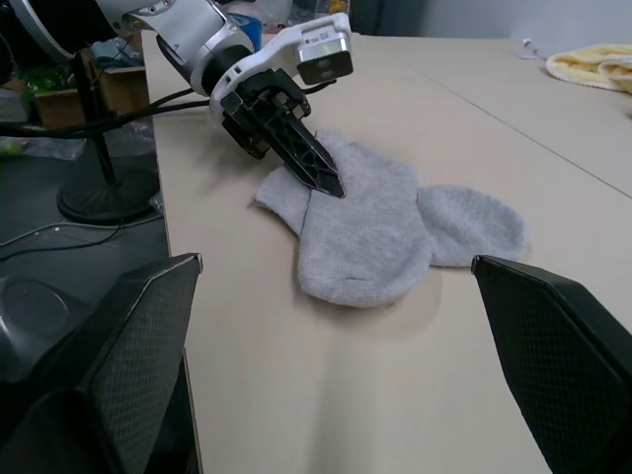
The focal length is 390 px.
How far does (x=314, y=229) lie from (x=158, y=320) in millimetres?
179

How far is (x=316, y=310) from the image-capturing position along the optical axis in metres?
0.203

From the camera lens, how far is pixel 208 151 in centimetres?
32.9

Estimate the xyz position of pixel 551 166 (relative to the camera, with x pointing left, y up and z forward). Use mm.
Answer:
(-228, 67, 370)

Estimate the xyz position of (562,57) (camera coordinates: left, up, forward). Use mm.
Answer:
(-437, 314, 675)

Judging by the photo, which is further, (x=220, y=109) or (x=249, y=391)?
(x=220, y=109)

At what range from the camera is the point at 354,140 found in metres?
0.360

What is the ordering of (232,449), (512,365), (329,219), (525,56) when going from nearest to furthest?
(512,365) < (232,449) < (329,219) < (525,56)

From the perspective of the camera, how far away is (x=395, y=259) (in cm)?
23.3

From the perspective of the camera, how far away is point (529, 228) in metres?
0.275

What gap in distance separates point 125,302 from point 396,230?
20.7 cm

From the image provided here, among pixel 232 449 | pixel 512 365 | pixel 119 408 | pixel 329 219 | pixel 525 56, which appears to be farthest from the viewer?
pixel 525 56

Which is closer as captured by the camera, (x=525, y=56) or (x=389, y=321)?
(x=389, y=321)

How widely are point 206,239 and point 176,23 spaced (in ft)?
0.569

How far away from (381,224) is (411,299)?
0.064 metres

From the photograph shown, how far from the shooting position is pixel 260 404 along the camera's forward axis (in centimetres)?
16.3

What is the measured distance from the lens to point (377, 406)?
16.7 centimetres

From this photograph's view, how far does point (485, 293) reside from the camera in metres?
0.099

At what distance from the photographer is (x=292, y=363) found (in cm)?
18.0

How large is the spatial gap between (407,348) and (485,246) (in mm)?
102

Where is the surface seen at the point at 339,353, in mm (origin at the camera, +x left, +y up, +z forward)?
(-11, -57, 186)

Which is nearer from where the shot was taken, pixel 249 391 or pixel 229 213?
pixel 249 391

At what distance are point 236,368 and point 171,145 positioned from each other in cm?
22.9
